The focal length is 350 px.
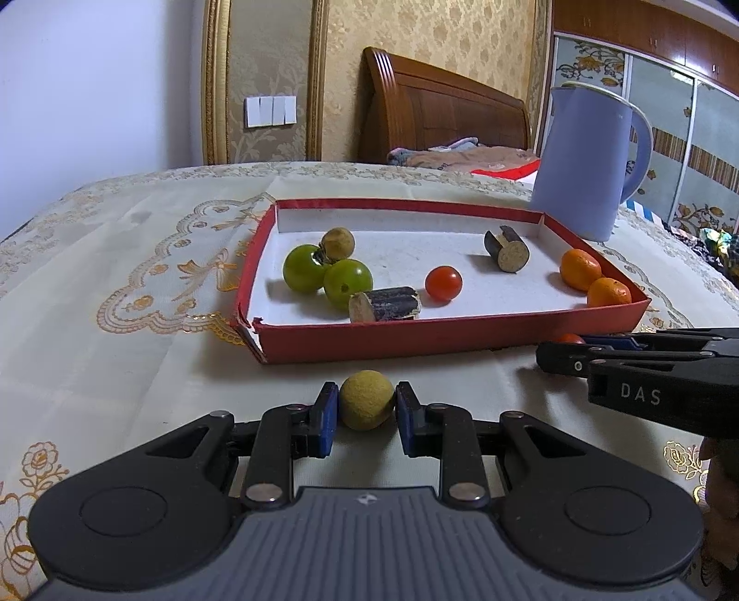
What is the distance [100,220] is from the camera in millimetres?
365

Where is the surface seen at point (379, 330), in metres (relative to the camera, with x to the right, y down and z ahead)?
(0.007, 0.012, 0.180)

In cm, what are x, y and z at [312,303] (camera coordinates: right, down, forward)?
(-3.7, -0.3, 24.3)

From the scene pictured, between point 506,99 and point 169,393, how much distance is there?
2464 millimetres

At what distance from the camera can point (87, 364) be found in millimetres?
169

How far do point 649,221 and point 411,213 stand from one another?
2.465ft

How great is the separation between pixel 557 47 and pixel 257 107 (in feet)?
11.234

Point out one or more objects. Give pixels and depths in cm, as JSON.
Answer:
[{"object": "red tomato", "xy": [443, 284], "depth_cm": 24.6}, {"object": "red tray", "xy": [415, 342], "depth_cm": 19.3}, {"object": "yellowish-brown round fruit", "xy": [367, 400], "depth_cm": 14.0}, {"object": "cloth-covered table", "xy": [138, 351], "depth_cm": 18.6}]

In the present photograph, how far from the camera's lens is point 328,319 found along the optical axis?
229 mm

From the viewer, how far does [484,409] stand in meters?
0.175

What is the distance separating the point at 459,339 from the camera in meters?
0.199

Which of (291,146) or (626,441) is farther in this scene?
(291,146)

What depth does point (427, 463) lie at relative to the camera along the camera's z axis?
0.148 metres

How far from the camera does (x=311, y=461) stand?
0.144 meters

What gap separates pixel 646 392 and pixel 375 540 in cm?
12.8

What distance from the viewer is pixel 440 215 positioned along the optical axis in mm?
356

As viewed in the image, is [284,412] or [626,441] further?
[626,441]
